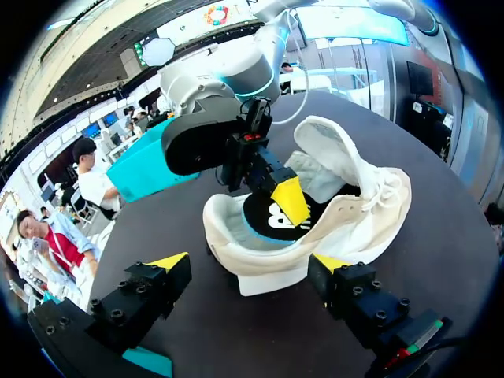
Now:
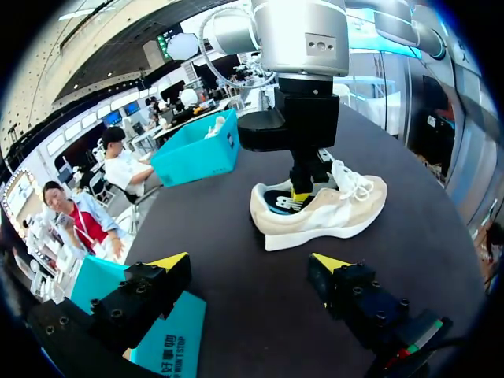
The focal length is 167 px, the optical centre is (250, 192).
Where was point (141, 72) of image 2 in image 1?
[118, 81]
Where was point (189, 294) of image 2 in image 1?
[143, 355]
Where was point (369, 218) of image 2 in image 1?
[396, 230]
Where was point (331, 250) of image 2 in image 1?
hidden
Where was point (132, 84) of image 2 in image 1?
[110, 94]
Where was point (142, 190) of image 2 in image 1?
[117, 205]
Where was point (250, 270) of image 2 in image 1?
[223, 322]
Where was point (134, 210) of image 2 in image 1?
[113, 226]
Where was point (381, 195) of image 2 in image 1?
[408, 194]
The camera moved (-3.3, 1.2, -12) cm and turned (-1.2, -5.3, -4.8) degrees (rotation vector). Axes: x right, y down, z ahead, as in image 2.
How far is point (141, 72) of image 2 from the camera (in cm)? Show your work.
Same point in image 1: (118, 81)
Lens distortion: too large to triangulate
Estimated depth ≈ 484.3 cm
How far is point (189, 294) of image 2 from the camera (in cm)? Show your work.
Same point in image 1: (143, 355)
Lens distortion: too large to triangulate
Estimated depth ≈ 22.3 cm
